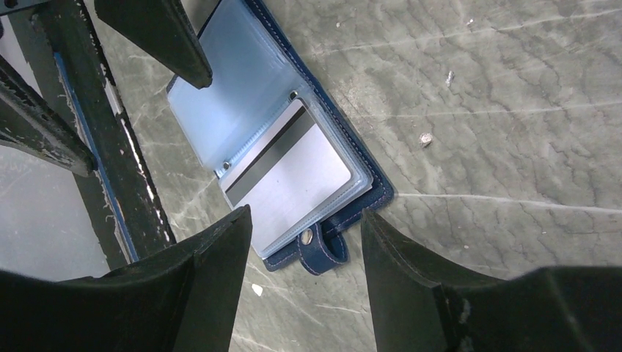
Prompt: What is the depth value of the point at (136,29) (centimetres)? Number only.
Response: 17.3

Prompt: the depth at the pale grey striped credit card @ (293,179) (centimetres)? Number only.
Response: 18.2

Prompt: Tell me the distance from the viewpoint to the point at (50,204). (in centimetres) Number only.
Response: 38.5

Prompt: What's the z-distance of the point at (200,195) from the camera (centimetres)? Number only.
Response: 24.5

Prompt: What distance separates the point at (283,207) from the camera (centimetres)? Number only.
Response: 18.9

